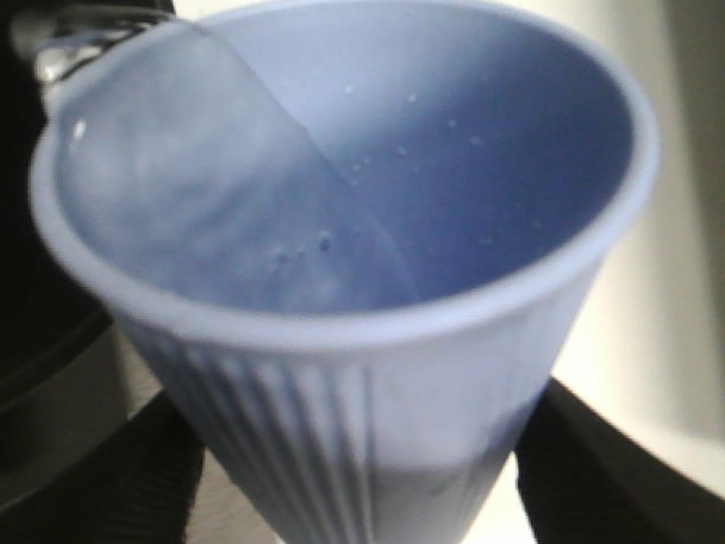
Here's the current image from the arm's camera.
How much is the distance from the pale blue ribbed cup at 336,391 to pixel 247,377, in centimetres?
1 centimetre
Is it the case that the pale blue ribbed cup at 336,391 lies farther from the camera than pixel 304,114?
no
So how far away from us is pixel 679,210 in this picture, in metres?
0.30 metres
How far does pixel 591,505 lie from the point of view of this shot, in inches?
3 inches
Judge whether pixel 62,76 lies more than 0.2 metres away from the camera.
no
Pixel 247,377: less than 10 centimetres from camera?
yes
